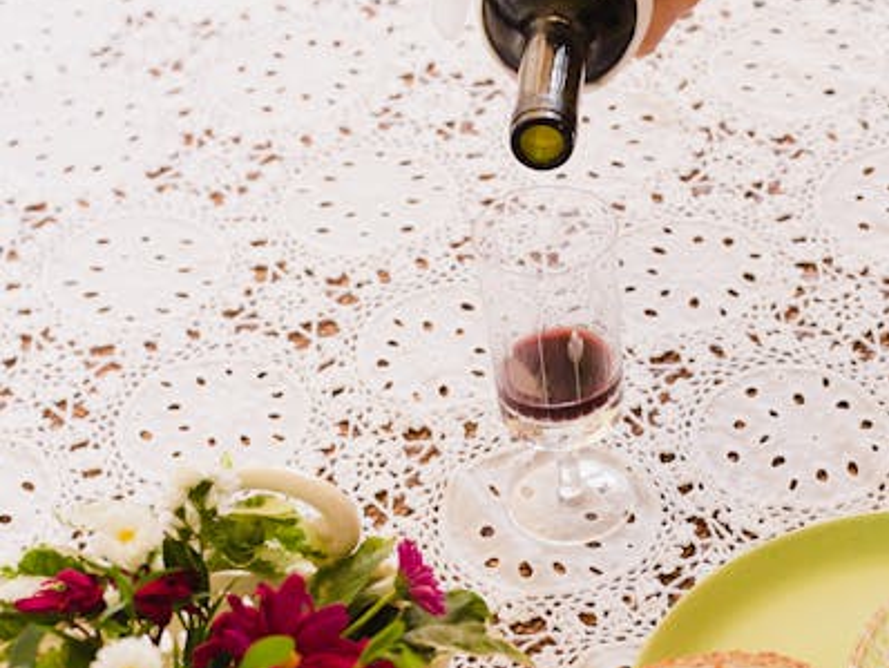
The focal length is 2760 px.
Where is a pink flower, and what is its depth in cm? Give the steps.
Position in the image: (291, 624)
Edge pixels: (211, 626), (360, 651)
Apparent size = sqrt((360 - 211)^2 + (651 - 626)^2) = 151 px
Physical size ≈ 5.4 cm
Distance = focal length * physical size / apparent size = 2760 * 5.4 / 151 = 98.7 cm
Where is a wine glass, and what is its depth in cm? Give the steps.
Position in the image: (555, 356)
Edge pixels: (537, 186), (577, 539)
Apparent size = sqrt((577 - 537)^2 + (539 - 186)^2) = 355 px
Physical size ≈ 15.2 cm
Distance = focal length * physical size / apparent size = 2760 * 15.2 / 355 = 118.2 cm
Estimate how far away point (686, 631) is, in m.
1.129
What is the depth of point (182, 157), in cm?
145.3
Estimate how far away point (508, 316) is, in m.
1.172
